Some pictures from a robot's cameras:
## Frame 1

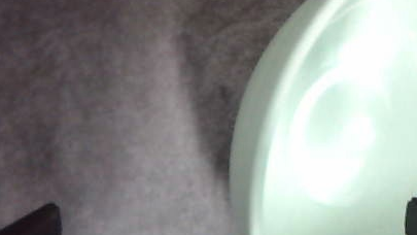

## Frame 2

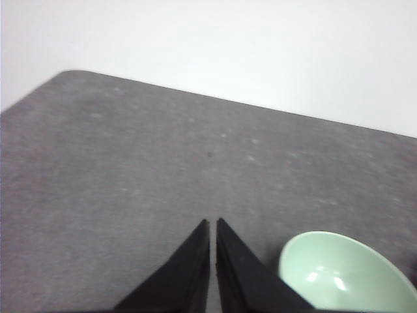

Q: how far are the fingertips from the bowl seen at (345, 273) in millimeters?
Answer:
263 millimeters.
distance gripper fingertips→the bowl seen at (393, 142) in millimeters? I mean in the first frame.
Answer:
79 millimeters.
